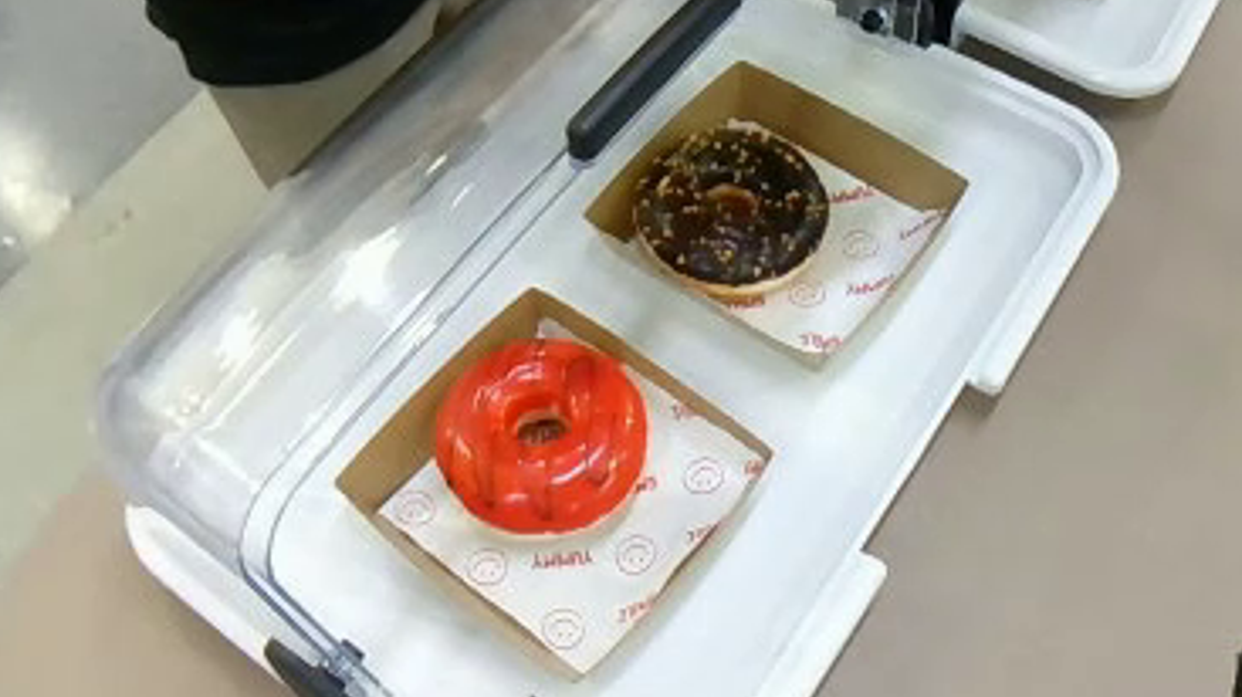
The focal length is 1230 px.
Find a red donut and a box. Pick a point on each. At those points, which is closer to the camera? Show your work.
Red donut: at (536, 424), depth ≈ 51.7 cm
Box: at (746, 93), depth ≈ 63.1 cm
Compare the depths: 51.7 < 63.1
Closer to the camera: red donut
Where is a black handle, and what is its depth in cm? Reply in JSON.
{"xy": [715, 1], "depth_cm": 42.0}
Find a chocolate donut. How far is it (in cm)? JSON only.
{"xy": [732, 204], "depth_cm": 58.6}
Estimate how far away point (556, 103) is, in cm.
39.8
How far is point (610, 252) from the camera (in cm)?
59.7
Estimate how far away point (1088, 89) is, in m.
0.65
